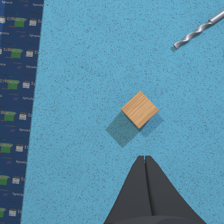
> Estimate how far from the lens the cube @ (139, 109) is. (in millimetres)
about 248 mm
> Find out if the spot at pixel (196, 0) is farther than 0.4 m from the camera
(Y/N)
N
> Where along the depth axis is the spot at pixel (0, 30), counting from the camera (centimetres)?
about 116.6 cm
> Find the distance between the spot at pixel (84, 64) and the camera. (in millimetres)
about 285 mm
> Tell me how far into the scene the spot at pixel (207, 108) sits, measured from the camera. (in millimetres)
about 271 mm
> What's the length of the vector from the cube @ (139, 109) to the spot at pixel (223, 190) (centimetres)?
about 13.9 cm
